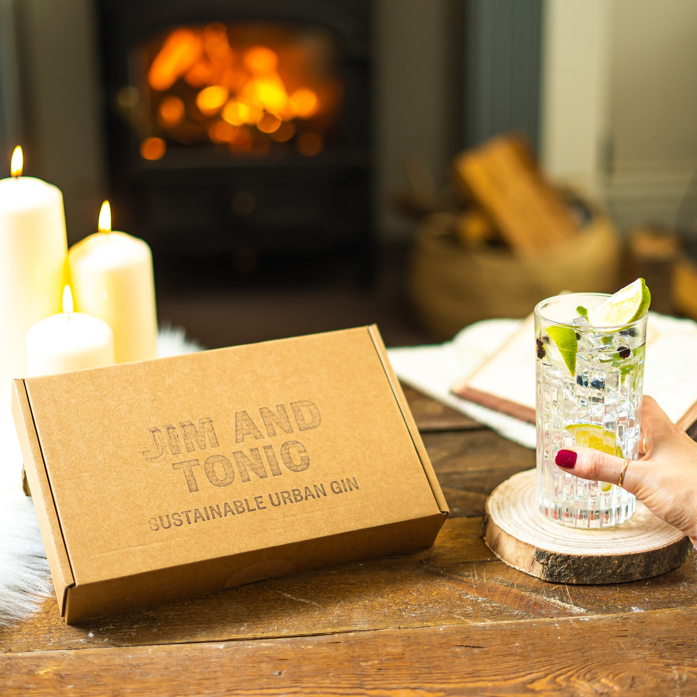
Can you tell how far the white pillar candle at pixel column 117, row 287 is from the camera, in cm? 97.8
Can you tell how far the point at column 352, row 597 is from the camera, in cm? 85.9
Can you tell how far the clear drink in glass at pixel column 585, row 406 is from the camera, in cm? 86.3
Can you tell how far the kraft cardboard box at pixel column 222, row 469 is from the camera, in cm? 85.6
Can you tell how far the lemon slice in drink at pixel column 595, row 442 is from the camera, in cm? 86.9
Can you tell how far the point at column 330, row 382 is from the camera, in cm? 90.6
